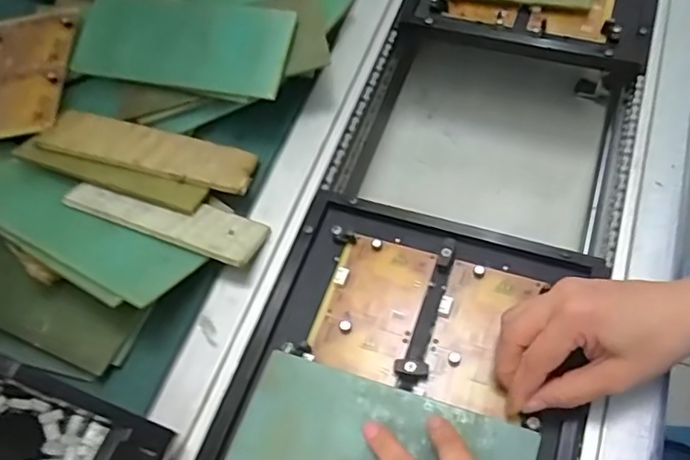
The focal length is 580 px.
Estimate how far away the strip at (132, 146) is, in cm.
48.3
